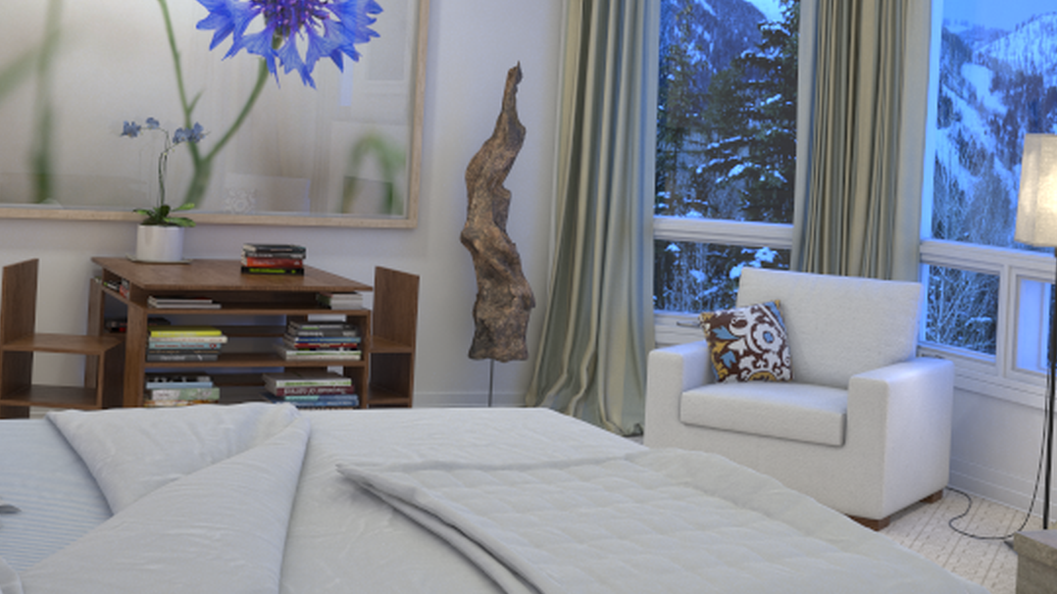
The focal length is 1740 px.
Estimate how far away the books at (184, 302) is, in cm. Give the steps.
Edge pixels: (148, 302), (219, 305)
Real size ≈ 22.4 cm
Apparent size = √((219 − 148)² + (305 − 302)²) = 71 px
Distance from the camera = focal length × real size / apparent size = 1740 × 22.4 / 71 = 549.0 cm
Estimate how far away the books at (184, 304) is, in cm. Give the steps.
Edge pixels: (149, 303), (220, 305)
Real size ≈ 22.4 cm
Apparent size = √((220 − 149)² + (305 − 303)²) = 71 px
Distance from the camera = focal length × real size / apparent size = 1740 × 22.4 / 71 = 549.0 cm
